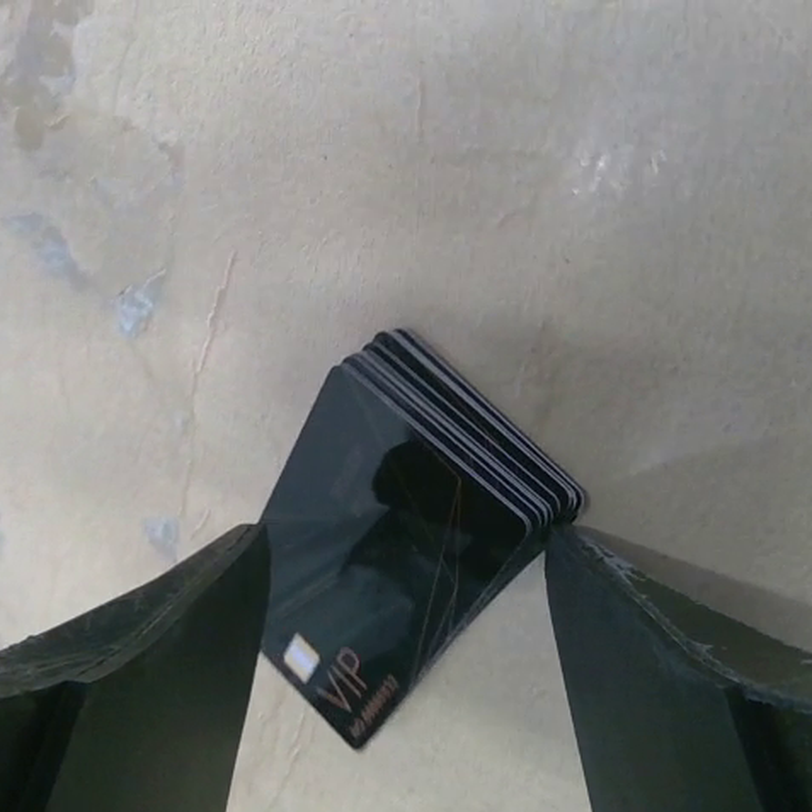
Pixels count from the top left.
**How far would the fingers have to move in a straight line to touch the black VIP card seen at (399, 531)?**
I'd put it at 12 millimeters.

